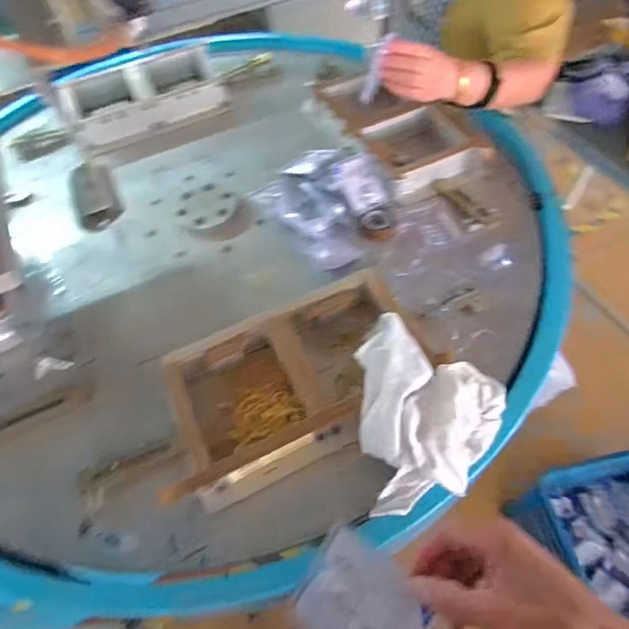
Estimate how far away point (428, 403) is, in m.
0.517
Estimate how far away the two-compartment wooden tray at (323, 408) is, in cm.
62.3
